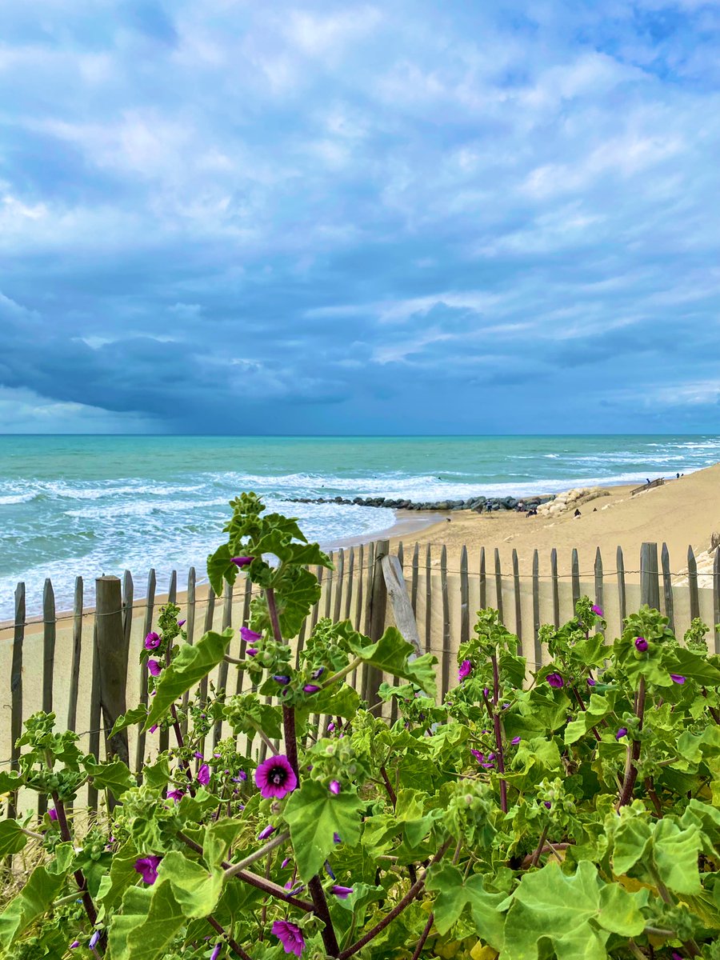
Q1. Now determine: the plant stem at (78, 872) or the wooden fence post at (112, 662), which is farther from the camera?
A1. The wooden fence post, by depth.

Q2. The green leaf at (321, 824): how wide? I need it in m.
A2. About 0.11 metres across.

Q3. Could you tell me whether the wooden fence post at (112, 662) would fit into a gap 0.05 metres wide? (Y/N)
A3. N.

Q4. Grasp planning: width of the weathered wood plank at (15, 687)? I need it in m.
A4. About 0.04 metres.

